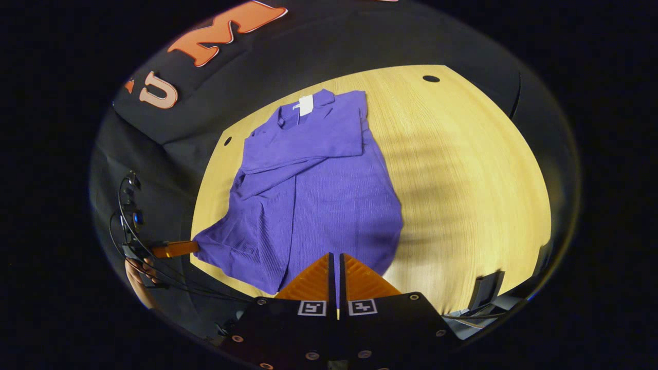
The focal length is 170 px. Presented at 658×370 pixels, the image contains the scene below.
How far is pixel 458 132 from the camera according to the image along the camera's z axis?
228 mm

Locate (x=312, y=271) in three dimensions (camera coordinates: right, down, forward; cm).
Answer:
(-1.3, 6.9, 10.8)

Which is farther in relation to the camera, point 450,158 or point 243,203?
point 243,203

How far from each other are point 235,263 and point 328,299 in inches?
11.79

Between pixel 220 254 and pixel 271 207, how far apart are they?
0.586 ft

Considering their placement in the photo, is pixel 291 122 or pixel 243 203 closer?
pixel 243 203

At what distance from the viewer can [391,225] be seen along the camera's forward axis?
0.22 m

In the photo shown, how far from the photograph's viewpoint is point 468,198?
0.18 metres

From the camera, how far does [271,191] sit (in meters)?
0.33

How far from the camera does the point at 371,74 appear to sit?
1.367ft

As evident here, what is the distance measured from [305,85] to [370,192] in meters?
0.55

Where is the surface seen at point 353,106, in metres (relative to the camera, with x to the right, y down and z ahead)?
(0.058, -0.232, 0.355)

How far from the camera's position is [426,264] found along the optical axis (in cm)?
17.9

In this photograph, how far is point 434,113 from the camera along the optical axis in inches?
10.48

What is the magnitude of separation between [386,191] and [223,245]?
35.5 cm

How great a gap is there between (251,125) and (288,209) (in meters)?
0.50

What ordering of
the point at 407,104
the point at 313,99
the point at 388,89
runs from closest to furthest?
1. the point at 407,104
2. the point at 388,89
3. the point at 313,99

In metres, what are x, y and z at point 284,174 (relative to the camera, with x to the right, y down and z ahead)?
(-0.092, -0.033, 0.323)

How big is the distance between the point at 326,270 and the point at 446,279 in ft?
0.62

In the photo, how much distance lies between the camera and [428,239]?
0.19 metres

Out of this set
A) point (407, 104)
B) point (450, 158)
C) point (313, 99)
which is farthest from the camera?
point (313, 99)

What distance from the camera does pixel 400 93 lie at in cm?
33.0

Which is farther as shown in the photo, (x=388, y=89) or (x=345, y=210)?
(x=388, y=89)
